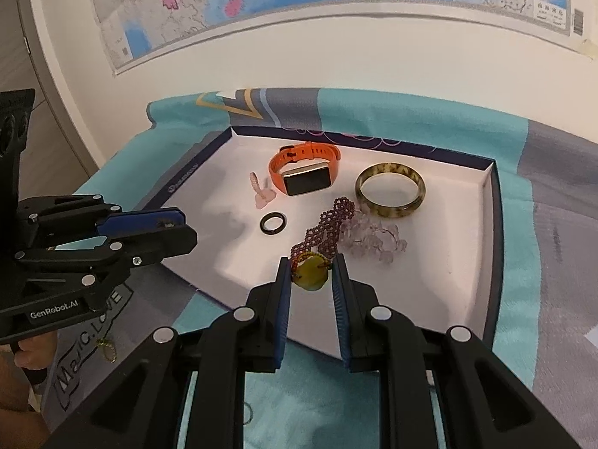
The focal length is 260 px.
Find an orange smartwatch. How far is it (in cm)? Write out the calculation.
Pixel: (299, 180)
Edges: (269, 174), (338, 162)
Apparent span = √((338 - 269)² + (174 - 162)²) = 70 px
True span ≈ 6.3 cm
Depth = focal length · true span / apparent span = 260 · 6.3 / 70 = 23.4 cm
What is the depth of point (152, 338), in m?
0.061
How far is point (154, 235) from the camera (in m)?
0.124
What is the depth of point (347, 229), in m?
0.192
